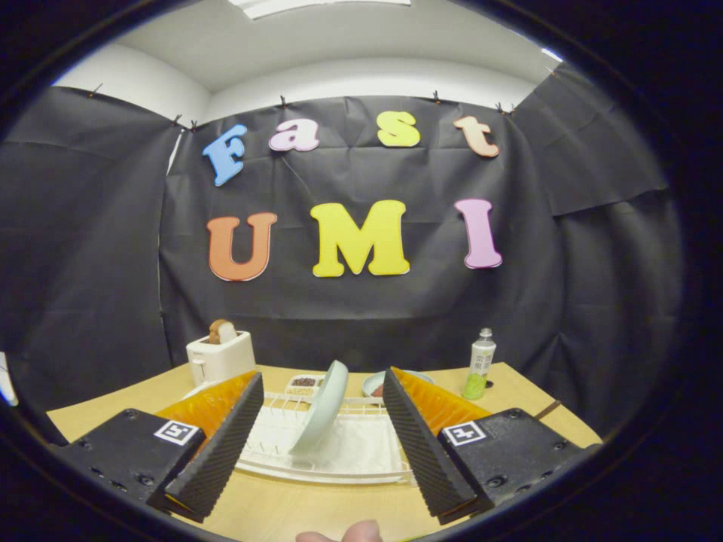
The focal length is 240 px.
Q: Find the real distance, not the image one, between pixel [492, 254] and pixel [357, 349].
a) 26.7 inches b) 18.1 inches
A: a
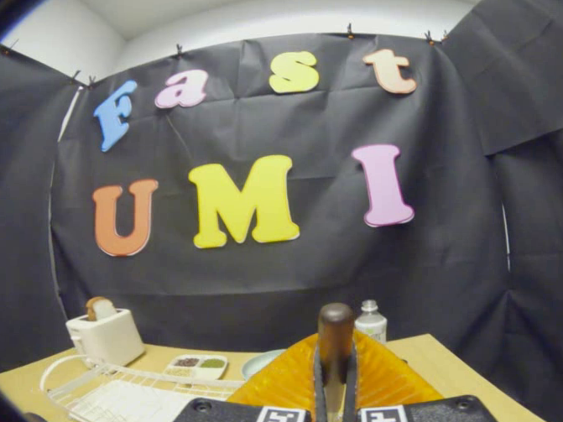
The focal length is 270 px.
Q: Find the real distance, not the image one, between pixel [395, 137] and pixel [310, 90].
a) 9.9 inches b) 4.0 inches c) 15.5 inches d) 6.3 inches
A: c
